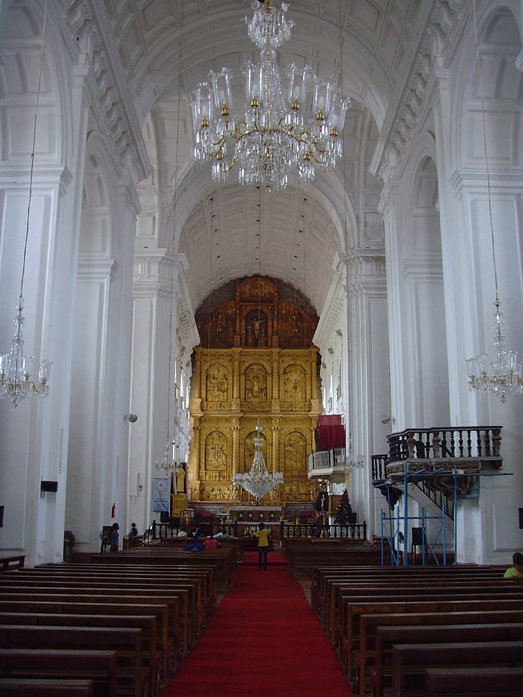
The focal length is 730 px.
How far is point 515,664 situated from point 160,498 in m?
16.2

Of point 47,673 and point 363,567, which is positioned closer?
point 47,673

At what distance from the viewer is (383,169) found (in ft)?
52.2

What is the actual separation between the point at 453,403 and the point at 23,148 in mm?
7304

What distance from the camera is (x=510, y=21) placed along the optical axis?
381 inches

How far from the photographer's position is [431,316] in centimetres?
1417

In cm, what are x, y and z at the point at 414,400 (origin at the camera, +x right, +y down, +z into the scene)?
(290, 97, 1380)

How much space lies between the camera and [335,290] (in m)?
25.7

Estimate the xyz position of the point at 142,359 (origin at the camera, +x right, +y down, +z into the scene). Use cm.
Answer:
(-339, 30, 2071)

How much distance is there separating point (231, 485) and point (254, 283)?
32.1 feet

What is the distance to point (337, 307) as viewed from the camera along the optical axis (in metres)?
26.5

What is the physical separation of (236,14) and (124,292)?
622 centimetres

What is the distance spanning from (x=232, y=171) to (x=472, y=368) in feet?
54.2

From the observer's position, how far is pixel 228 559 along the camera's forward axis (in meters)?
12.5

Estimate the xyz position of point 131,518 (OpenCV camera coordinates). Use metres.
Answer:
(-3.37, 4.41, 18.89)

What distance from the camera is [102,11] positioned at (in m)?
11.3

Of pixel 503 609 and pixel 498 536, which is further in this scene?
pixel 498 536

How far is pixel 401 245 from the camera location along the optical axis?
1469cm

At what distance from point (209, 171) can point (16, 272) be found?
14.2 meters

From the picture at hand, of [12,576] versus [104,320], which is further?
[104,320]

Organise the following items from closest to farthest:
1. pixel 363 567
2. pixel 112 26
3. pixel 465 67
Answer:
1. pixel 363 567
2. pixel 465 67
3. pixel 112 26

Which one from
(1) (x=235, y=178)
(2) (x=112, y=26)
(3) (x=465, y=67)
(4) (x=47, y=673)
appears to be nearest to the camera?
(4) (x=47, y=673)

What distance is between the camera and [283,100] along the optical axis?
34.4ft
